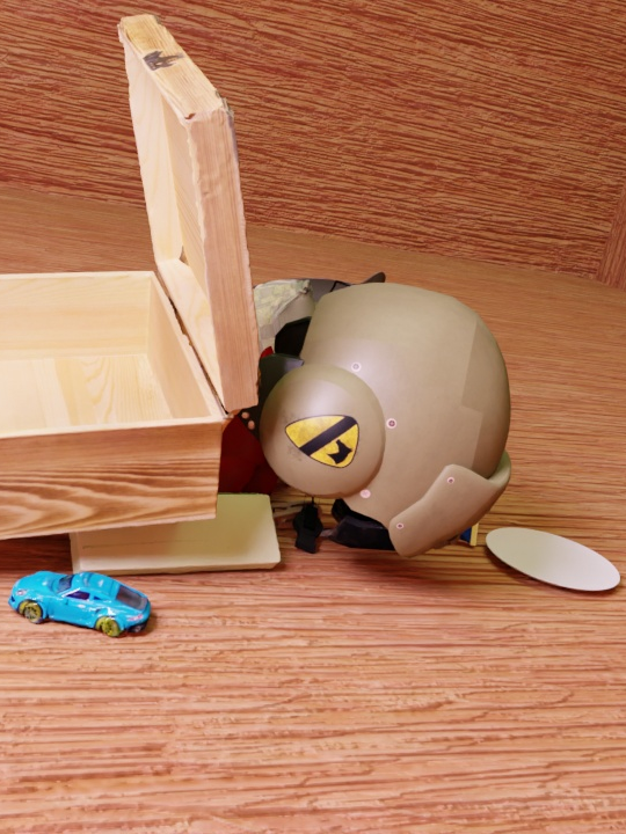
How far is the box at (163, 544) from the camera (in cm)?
92.7
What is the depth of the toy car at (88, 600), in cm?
79.3
